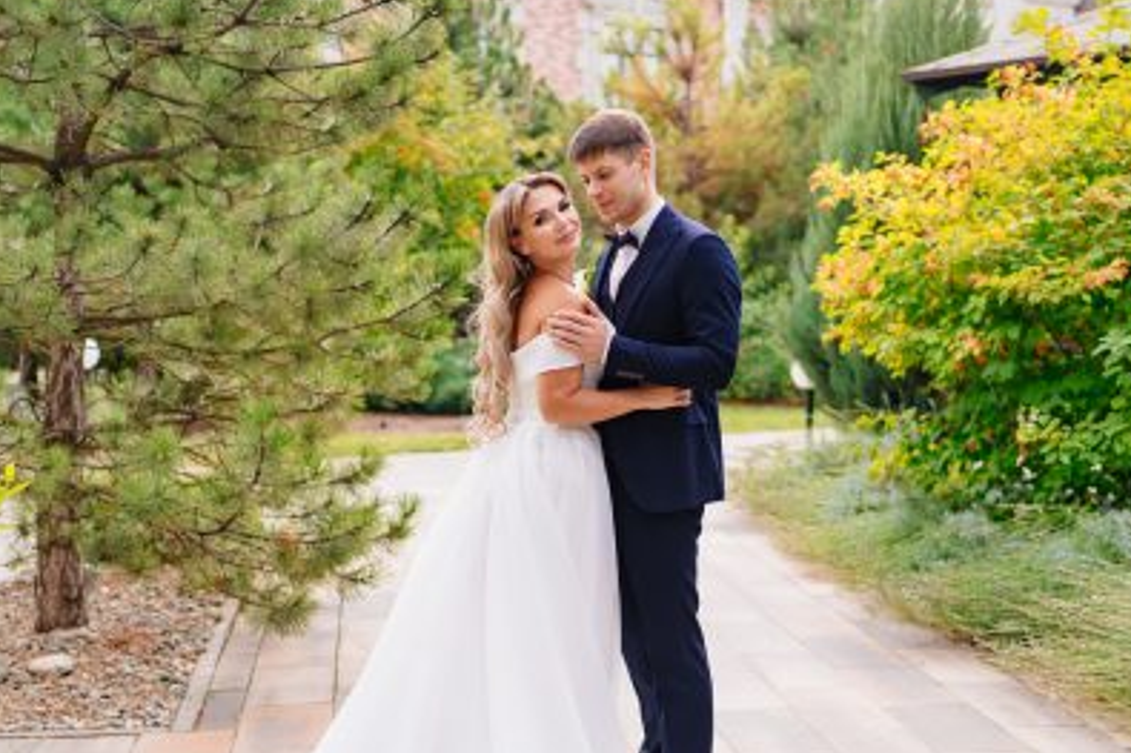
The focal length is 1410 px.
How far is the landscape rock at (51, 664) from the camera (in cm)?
553.5
